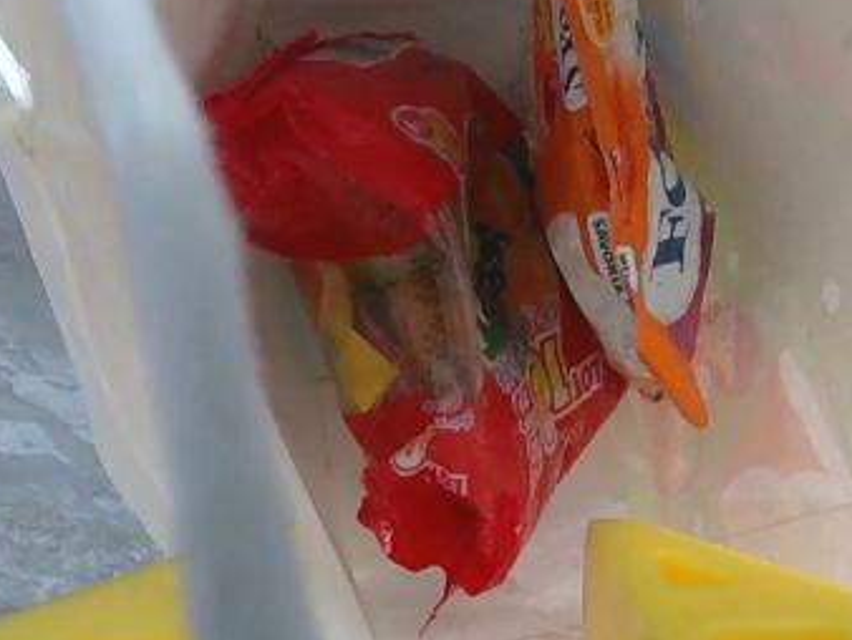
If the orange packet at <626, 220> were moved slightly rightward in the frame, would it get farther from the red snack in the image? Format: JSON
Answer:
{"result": "yes"}
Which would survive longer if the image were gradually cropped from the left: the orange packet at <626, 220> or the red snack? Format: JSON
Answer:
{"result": "the orange packet"}
